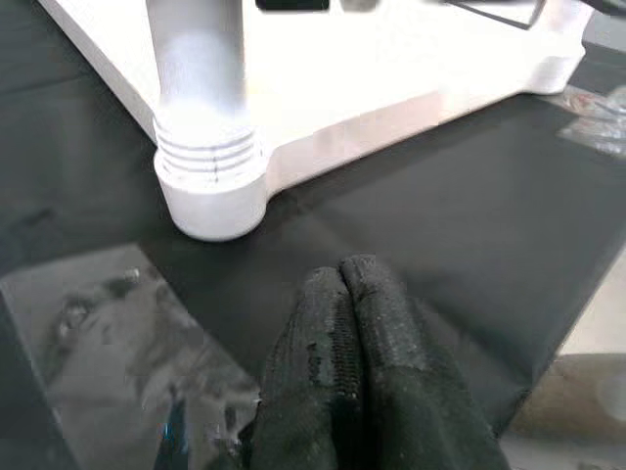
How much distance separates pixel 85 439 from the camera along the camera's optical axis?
0.125 meters

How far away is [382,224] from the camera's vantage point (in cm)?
21.6

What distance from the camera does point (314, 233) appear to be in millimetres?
206

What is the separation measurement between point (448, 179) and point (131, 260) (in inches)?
7.37

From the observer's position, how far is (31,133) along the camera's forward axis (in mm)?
238

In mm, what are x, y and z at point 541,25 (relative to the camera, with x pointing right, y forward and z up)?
(194, 345, 181)

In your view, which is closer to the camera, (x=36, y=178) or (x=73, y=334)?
(x=73, y=334)

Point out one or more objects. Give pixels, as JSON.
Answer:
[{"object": "clear plastic bag", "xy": [109, 342]}]

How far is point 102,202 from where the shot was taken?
7.86 inches

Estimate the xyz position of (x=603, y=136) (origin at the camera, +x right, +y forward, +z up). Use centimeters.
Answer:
(22.6, 31.4, 7.7)

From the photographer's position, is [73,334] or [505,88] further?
[505,88]

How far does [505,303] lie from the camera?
0.184 meters

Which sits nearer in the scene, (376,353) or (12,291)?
(376,353)

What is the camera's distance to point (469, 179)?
25.4cm

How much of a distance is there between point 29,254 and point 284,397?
0.164 meters

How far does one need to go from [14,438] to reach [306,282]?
11.6cm

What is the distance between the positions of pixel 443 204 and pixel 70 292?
0.634 ft

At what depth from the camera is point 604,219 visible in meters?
0.237
